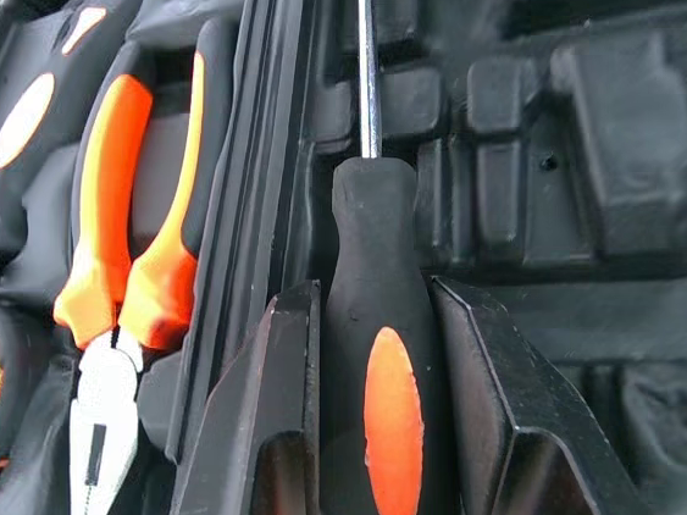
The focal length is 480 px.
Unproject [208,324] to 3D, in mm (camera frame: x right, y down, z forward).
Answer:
(-32, 16, 112)

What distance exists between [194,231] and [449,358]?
0.079 metres

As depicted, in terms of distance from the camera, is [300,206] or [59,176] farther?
[59,176]

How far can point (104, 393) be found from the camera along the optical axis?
12.2cm

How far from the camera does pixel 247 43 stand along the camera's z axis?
14.1 cm

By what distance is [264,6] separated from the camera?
0.475 ft

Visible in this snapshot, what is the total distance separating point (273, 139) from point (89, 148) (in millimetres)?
68

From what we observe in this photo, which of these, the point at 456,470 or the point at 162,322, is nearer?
the point at 456,470

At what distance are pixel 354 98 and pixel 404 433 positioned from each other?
0.090m

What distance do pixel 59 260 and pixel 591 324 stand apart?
0.147 metres

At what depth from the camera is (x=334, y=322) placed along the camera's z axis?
8.2 cm

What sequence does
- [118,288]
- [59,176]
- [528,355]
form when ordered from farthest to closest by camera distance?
[59,176] > [118,288] > [528,355]

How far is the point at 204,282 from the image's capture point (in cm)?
11.5

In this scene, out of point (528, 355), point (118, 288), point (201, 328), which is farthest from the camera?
point (118, 288)

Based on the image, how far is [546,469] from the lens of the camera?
0.184ft

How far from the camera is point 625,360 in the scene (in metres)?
0.096

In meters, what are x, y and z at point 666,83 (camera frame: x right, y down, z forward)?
(0.065, -0.035, 0.098)

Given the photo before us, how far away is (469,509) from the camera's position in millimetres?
66

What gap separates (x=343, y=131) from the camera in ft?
0.414

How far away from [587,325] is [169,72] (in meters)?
0.152

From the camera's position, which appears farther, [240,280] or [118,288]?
[118,288]

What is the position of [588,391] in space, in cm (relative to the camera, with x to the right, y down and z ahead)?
(4.9, 2.7, 9.5)

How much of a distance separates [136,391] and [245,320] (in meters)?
0.037
